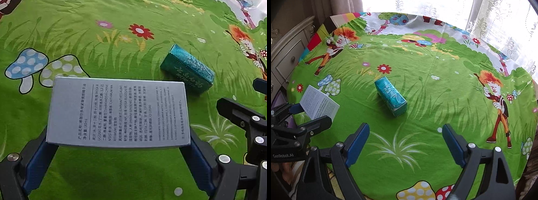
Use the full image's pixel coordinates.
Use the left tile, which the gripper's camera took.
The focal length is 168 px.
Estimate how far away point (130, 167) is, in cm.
14.1
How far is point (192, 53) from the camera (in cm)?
25.5
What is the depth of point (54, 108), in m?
0.090
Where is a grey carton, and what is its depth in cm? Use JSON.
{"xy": [118, 112], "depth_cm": 9.3}
